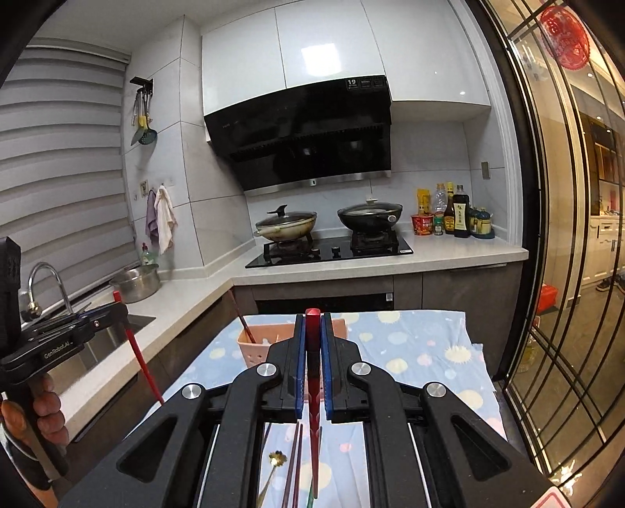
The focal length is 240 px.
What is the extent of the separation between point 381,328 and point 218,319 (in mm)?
637

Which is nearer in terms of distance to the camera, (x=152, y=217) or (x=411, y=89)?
(x=411, y=89)

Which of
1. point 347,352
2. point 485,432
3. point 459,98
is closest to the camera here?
point 485,432

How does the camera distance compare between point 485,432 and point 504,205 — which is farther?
point 504,205

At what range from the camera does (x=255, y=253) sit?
4.452 feet

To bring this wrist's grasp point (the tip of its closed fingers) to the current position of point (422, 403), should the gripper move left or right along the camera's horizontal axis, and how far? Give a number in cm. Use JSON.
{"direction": "right", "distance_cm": 3.4}

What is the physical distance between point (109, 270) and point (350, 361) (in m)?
1.310

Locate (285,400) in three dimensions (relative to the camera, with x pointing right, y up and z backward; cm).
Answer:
(-0.9, -4.3, -6.7)

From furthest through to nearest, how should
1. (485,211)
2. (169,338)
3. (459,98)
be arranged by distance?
(485,211), (459,98), (169,338)

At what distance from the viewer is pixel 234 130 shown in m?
1.020

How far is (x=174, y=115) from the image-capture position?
0.833 metres

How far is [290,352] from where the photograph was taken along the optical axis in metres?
0.090

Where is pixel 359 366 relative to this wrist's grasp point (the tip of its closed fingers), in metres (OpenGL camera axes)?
(0.015, 0.000, 0.050)

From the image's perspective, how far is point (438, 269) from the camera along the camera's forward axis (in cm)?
85.0

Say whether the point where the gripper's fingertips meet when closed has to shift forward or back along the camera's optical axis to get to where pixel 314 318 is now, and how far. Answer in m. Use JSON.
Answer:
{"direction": "back", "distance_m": 0.019}

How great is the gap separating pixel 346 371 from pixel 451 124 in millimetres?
1601

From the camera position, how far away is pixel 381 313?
65.0cm

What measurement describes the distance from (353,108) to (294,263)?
2.452ft

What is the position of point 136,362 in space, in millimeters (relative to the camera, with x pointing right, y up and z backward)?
(-464, -261, -468)

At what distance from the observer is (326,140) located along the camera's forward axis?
1136 mm

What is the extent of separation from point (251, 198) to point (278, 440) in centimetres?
140.7

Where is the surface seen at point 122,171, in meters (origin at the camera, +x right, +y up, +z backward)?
(-1.054, 0.502, -0.954)

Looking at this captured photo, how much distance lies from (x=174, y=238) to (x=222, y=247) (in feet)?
0.873

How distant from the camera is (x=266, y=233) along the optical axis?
114.3 centimetres

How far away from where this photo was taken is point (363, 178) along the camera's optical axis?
1312 millimetres

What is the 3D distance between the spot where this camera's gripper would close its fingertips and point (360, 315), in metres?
0.562

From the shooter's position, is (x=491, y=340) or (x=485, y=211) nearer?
(x=491, y=340)
